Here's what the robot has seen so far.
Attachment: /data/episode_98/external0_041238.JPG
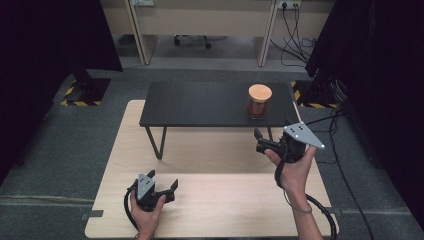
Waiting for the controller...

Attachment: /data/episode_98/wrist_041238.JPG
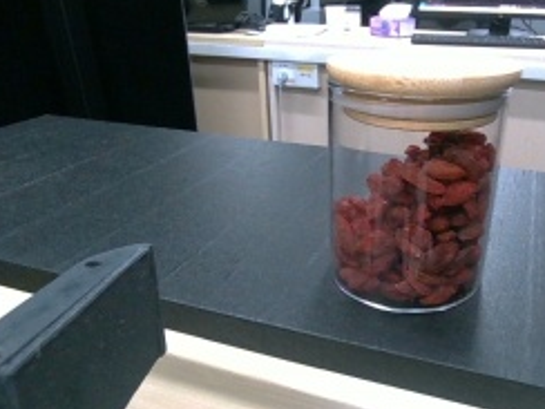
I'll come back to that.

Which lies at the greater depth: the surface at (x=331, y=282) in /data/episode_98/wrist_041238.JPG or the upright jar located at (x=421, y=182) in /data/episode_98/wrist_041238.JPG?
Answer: The surface at (x=331, y=282) in /data/episode_98/wrist_041238.JPG.
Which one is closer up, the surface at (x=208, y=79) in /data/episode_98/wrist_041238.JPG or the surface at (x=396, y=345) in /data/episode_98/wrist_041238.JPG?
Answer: The surface at (x=396, y=345) in /data/episode_98/wrist_041238.JPG.
